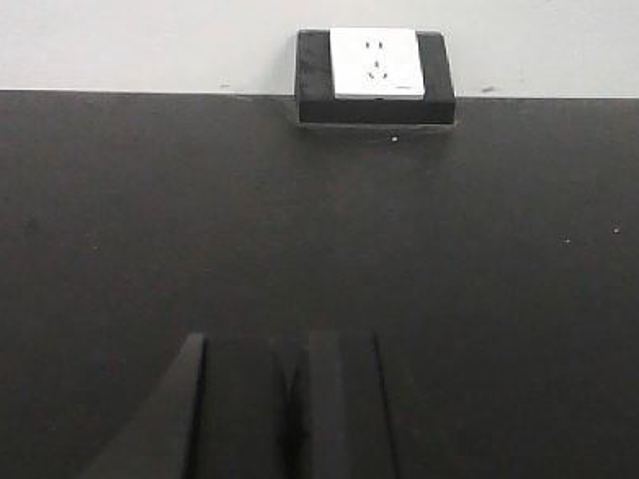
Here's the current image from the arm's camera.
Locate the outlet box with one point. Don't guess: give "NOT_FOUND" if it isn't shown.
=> 375,74
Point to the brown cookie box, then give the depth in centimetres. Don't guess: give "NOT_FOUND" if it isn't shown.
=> NOT_FOUND
